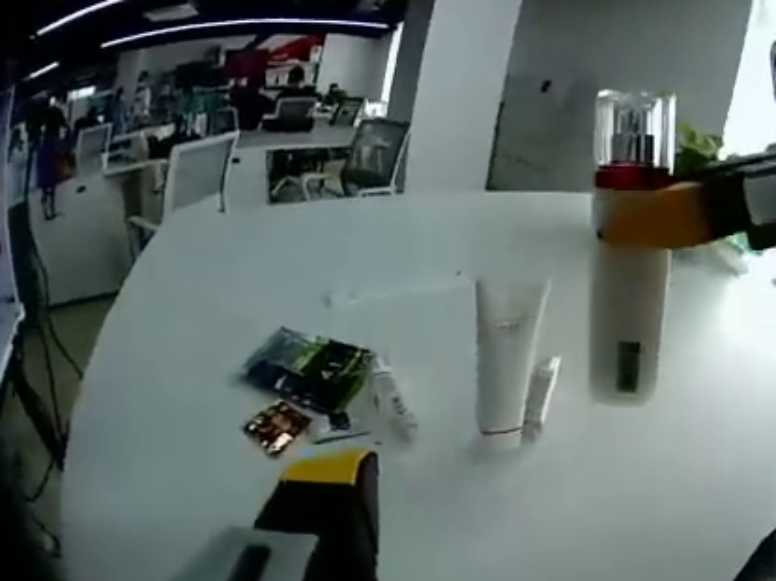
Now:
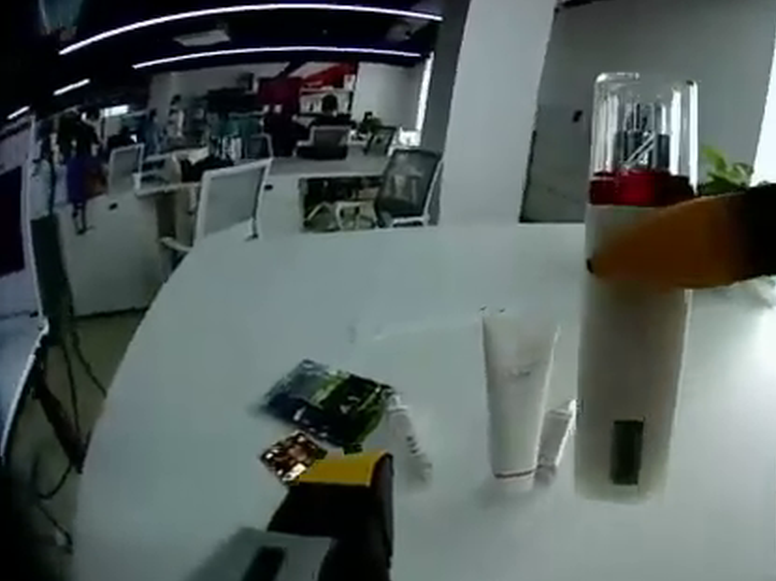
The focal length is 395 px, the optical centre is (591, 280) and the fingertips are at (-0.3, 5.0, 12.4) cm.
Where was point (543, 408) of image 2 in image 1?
[531, 363]
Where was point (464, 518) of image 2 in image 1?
[453, 475]
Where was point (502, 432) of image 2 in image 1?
[492, 386]
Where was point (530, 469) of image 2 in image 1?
[516, 426]
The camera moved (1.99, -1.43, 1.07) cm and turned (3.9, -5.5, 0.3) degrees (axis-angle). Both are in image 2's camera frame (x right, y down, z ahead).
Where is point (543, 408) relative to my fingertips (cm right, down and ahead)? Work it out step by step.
Same point in image 1: (531, 363)
Lens distortion: small
Without the rotation = (531, 363) rotated by (-3.9, 5.5, -0.3) degrees = (569, 391)
Disparity in x = 569 − 543 = 26 px
Pixels from centre = 569 − 591 = -22 px
Depth = (focal length × move right − pixels from centre × move ahead) ÷ disparity = (395 × 1.99 − (-22) × 1.07) ÷ 26 = (786.05 − (-23.54)) ÷ 26 = 809.59 ÷ 26 = 31.1 cm
Right of the camera ≈ -4.0 cm
Down from the camera ≈ 10.5 cm
From the fingertips = (right, down, depth) − fingertips = (-4.0, 10.5, 31.1) − (-0.3, 5.0, 12.4) = (-3.7, 5.5, 18.7) cm
Is that point where the fingertips would close? no
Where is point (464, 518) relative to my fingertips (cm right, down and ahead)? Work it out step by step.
Same point in image 1: (453, 475)
Lens distortion: too large to triangulate
Depth ≈ 29.2 cm
Right of the camera ≈ -11.3 cm
Down from the camera ≈ 21.2 cm
From the fingertips = (right, down, depth) − fingertips = (-11.3, 21.2, 29.2) − (-0.3, 5.0, 12.4) = (-11.0, 16.2, 16.8) cm
Is that point where the fingertips would close? no
